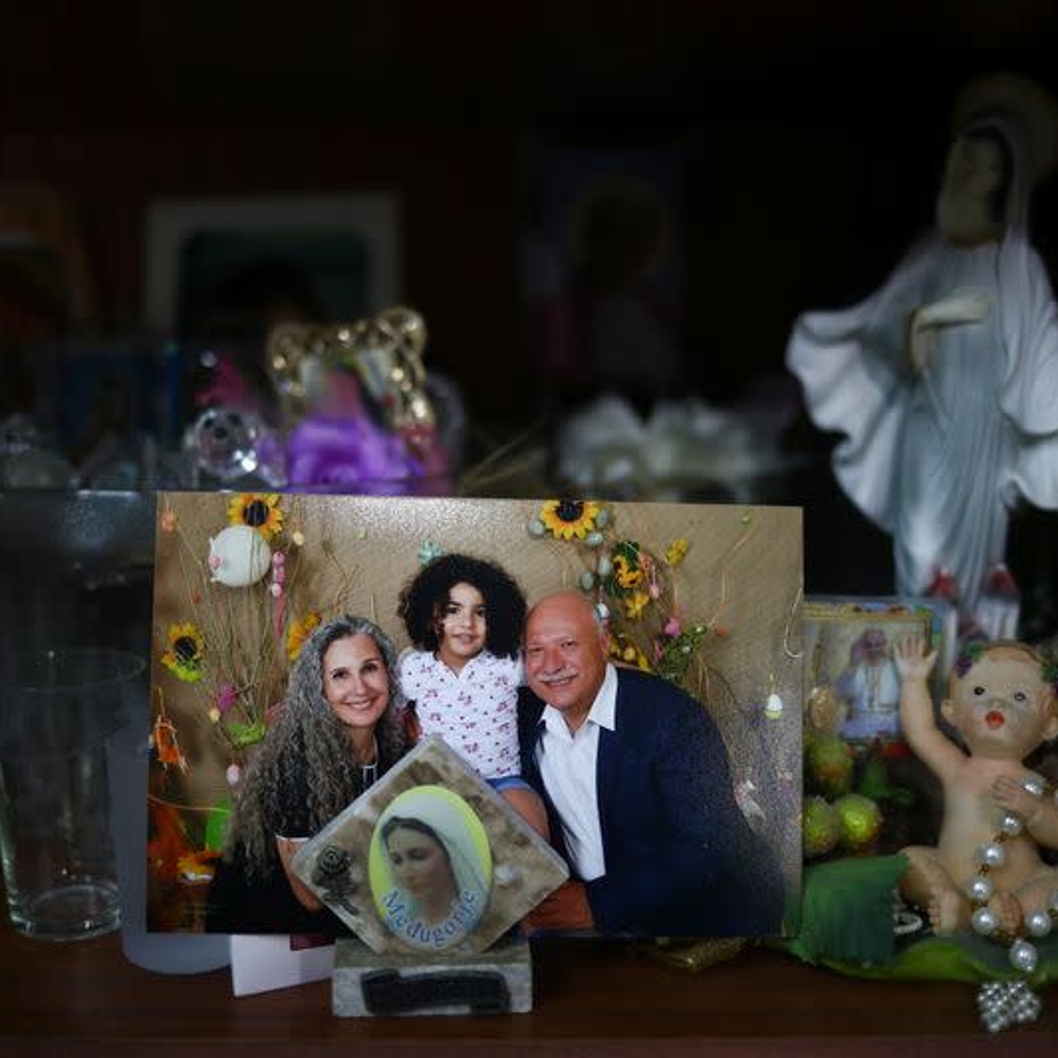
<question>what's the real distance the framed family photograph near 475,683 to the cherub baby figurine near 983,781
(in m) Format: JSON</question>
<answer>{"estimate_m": 0.128}</answer>
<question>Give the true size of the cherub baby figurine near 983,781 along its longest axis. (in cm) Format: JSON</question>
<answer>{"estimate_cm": 7.0}</answer>
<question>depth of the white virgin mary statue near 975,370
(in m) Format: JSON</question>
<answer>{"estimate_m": 0.590}</answer>
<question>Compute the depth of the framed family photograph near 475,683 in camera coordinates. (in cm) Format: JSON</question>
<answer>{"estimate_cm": 51.0}</answer>
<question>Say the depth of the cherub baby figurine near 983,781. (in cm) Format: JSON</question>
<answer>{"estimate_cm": 52.6}</answer>
